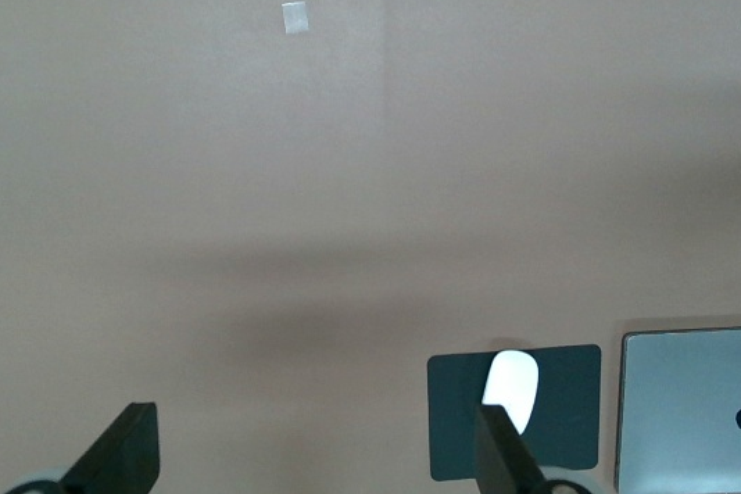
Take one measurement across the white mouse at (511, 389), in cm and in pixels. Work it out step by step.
True size ~ 6.3 cm
Opposite edges: (485, 382), (536, 396)
Apparent size = sqrt((536 - 485)**2 + (396 - 382)**2) = 53 px
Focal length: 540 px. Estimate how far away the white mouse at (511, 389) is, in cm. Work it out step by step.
Distance from the camera = focal length * true size / apparent size = 540 * 6.3 / 53 = 64.2 cm
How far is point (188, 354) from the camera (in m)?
0.616
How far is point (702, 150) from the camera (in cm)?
60.0
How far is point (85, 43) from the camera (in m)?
0.556
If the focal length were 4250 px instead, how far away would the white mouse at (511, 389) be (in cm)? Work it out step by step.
Distance from the camera = focal length * true size / apparent size = 4250 * 6.3 / 53 = 505.2 cm
